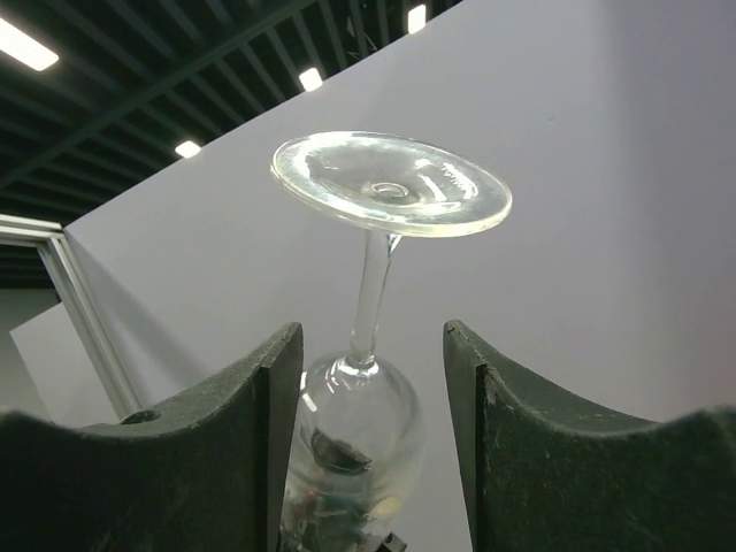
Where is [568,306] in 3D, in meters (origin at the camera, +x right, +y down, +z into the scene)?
(0.274, 0.035, 0.639)

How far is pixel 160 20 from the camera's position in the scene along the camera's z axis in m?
1.927

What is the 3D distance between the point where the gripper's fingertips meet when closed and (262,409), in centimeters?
5.9

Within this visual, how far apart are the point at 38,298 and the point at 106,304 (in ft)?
10.524

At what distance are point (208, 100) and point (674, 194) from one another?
243.8 centimetres

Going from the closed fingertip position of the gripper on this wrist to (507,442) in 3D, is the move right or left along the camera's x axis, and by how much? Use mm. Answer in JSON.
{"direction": "right", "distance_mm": 24}

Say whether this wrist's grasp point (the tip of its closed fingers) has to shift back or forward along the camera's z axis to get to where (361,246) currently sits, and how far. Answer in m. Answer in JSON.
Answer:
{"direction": "forward", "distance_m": 0.507}

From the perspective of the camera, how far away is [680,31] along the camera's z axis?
61.5 cm

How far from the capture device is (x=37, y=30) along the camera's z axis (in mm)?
1692

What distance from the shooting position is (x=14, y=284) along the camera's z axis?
3.077m

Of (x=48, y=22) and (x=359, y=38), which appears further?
(x=359, y=38)

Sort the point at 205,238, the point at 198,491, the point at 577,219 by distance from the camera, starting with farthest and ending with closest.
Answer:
the point at 205,238 > the point at 577,219 > the point at 198,491

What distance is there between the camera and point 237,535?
3.30 inches

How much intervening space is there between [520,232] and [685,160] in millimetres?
246

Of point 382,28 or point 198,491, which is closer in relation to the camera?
point 198,491

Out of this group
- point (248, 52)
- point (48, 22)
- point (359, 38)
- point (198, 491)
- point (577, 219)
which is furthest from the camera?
point (359, 38)

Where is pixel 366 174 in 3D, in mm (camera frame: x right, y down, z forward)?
(-3, -30, 125)

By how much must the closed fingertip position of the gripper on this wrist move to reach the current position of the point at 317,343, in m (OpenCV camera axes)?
(-0.084, 0.075, 0.522)

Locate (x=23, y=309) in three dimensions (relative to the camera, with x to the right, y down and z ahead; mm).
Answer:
(-2435, 192, 3085)

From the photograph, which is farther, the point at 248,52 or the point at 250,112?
the point at 250,112

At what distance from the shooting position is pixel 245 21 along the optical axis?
2.057m

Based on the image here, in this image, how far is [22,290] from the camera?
3.137 m

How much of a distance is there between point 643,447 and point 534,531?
3.7 cm

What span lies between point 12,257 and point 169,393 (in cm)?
293.1

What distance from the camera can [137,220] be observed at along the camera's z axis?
27.66 inches

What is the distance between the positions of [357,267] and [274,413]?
555 millimetres

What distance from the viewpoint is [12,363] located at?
2648mm
